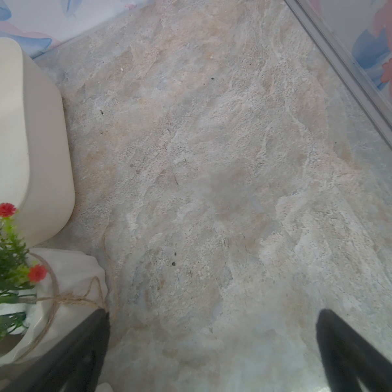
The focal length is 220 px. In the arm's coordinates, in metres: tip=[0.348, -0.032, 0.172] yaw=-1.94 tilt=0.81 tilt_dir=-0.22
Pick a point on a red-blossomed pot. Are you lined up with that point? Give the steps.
Red-blossomed pot: at (65, 278)
Where the gripper would land if lowered straight down: (241, 295)
Gap right in the image ≈ -0.166 m
Gap up in the image ≈ 0.016 m
Image right, in the arm's axes = (cos(yaw), sin(yaw)) = (cos(-1.94), sin(-1.94)) = (-0.361, -0.933)
Image up, in the arm's axes = (-sin(yaw), cos(yaw)) = (0.933, -0.361)
Move = gap right * image right + gap up * image up = -0.166 * (-0.361, -0.933) + 0.016 * (0.933, -0.361) = (0.075, 0.149) m
New position = tip + move = (0.348, -0.032) + (0.075, 0.149) = (0.423, 0.117) m
Length of the move = sqrt(0.075^2 + 0.149^2) = 0.167 m
Lined up (within 0.02 m)? 0.167 >= 0.02, so no
